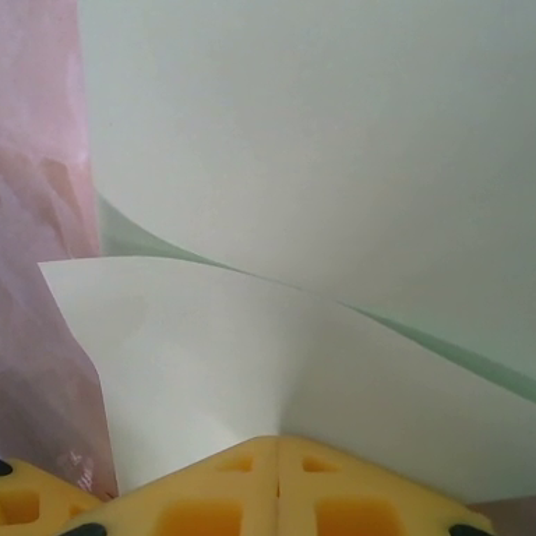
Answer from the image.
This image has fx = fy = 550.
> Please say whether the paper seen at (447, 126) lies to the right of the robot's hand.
Yep.
